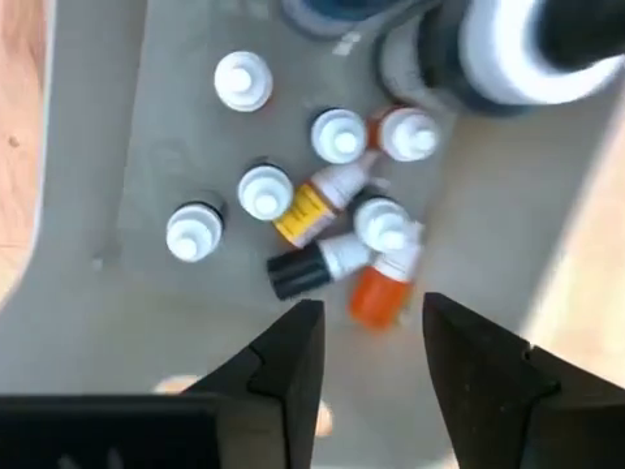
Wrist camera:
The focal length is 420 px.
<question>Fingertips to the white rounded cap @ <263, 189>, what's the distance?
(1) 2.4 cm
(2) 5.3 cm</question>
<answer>(2)</answer>
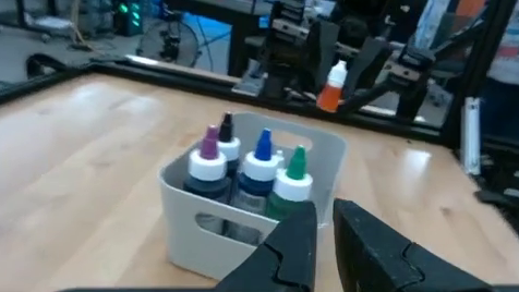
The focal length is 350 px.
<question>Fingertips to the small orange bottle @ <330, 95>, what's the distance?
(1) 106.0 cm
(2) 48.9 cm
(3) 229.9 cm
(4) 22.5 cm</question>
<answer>(4)</answer>
